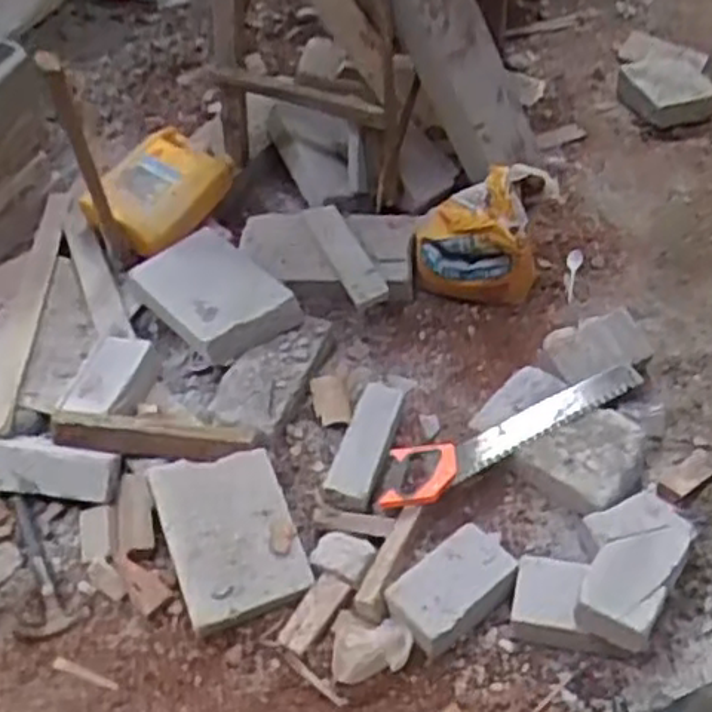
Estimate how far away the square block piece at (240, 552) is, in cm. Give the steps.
Opposite edges: (185, 460), (235, 623)
True span ≈ 28.7 cm
Span in the image = √((235 − 185)² + (623 − 460)²) = 170 px
Focal length ≈ 910 px
Distance = focal length × true span ÷ span in the image = 910 × 28.7 ÷ 170 = 153.6 cm
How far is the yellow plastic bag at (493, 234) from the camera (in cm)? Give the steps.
Opposite edges: (418, 285), (553, 179)
True span ≈ 35.5 cm
Span in the image = √((553 − 418)² + (285 − 179)²) = 172 px
Distance = focal length × true span ÷ span in the image = 910 × 35.5 ÷ 172 = 187.8 cm
